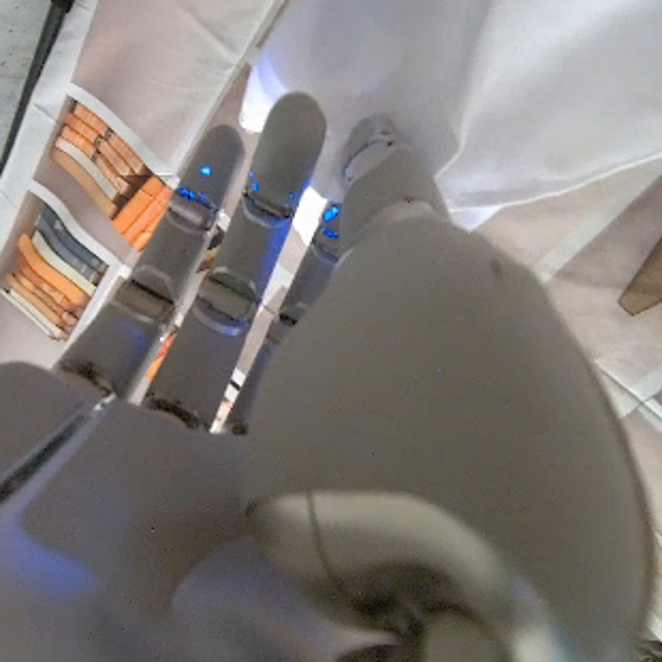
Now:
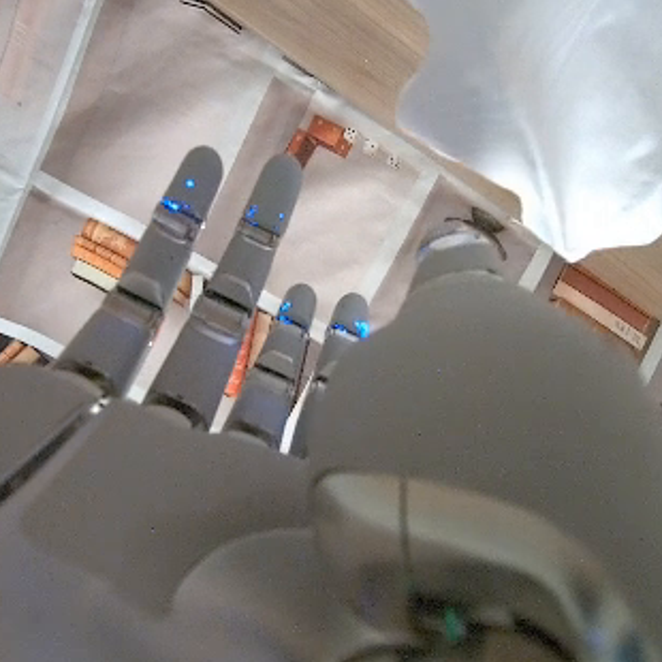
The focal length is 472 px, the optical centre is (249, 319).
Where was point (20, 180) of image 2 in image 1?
[235, 55]
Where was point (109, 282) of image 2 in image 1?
hidden
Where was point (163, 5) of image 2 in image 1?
out of view
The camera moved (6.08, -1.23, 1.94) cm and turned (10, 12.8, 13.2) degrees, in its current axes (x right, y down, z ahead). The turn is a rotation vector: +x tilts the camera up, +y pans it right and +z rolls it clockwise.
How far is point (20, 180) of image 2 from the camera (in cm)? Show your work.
Match in image 1: (235, 55)
Lens distortion: small, but non-square pixels can throw off triangulation
Depth by eye ~ 47.7 cm
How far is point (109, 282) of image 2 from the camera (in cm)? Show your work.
Match in image 1: hidden, so can't triangulate
Depth by eye ~ 49.2 cm
